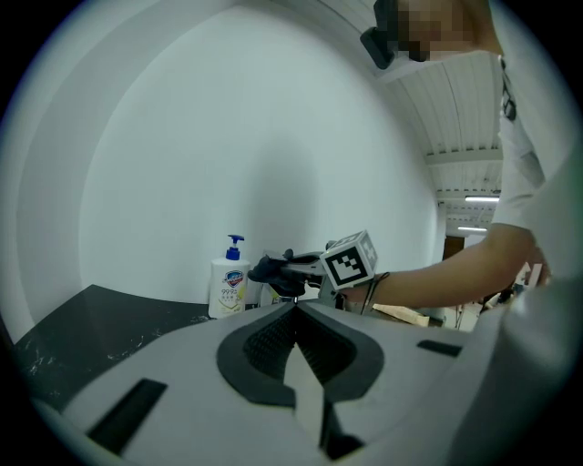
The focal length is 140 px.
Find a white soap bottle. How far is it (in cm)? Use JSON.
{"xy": [229, 287], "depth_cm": 27.1}
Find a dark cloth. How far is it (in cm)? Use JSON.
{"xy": [271, 270], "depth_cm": 29.7}
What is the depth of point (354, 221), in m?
0.612
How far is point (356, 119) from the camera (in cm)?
59.0
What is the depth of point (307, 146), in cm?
44.7
